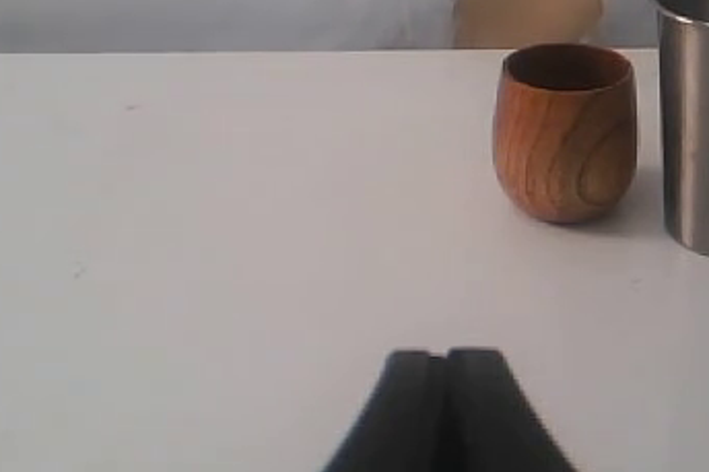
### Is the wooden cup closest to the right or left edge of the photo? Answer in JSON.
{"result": "right"}

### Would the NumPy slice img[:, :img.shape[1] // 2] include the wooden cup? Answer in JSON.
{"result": "no"}

